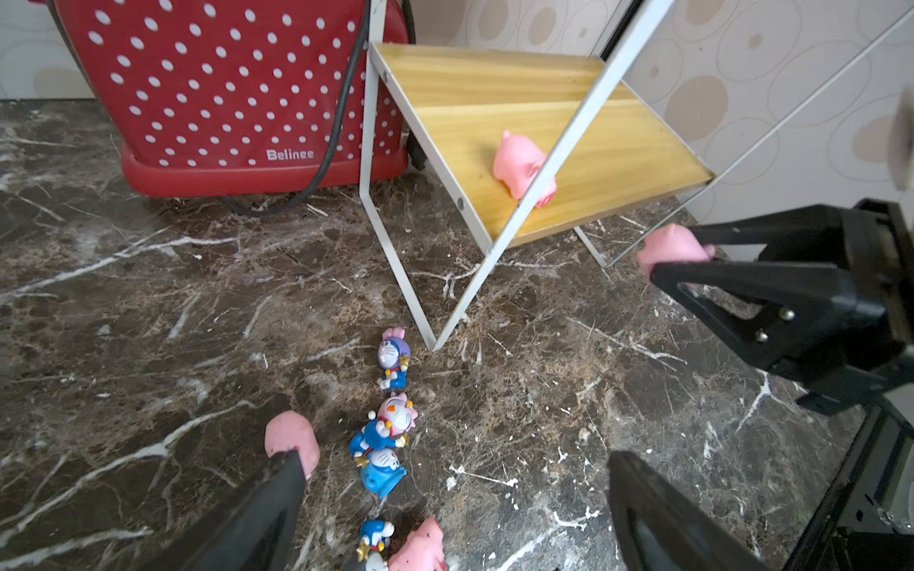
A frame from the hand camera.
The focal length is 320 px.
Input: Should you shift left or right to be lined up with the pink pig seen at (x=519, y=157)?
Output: Right.
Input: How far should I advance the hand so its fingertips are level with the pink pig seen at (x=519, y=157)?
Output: Roughly 14.9cm.
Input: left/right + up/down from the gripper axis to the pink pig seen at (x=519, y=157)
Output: Right 4.1cm and up 6.4cm.
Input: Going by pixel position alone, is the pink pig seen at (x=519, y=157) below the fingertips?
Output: No.
